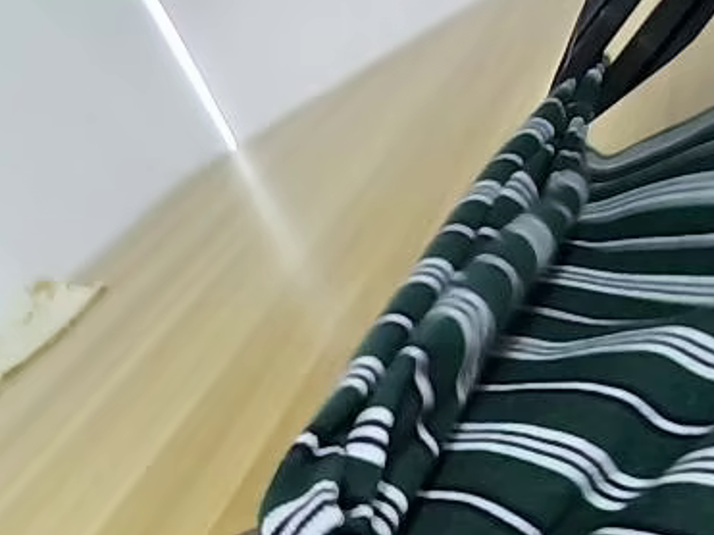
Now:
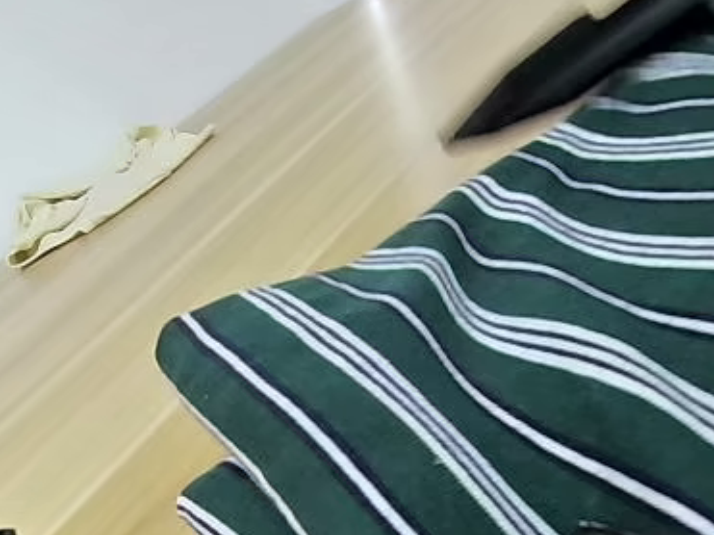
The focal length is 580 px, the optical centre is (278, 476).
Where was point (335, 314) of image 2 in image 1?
moved
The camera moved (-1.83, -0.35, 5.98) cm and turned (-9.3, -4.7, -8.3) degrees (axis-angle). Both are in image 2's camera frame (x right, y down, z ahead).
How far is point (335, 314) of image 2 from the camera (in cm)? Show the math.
Same point in image 1: it moved, so can't triangulate
Estimated depth ~ 15.4 cm
